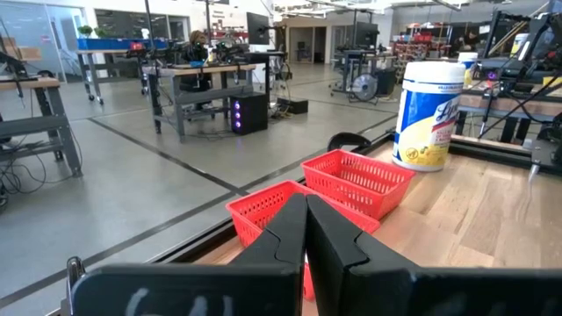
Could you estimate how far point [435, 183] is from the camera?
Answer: 53.3 cm.
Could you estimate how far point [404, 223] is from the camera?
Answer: 41.5 cm.
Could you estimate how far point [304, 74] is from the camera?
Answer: 549.4 cm.
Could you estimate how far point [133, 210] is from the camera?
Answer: 202.9 cm.
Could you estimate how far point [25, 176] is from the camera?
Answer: 250.2 cm.
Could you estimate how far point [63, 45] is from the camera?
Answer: 472.5 cm.
